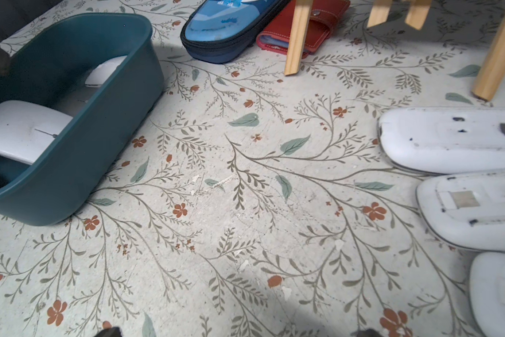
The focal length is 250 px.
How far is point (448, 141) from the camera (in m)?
0.184
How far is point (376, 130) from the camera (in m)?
0.232
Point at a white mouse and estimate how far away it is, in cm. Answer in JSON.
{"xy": [19, 129], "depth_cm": 22.4}
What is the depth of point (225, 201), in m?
0.223
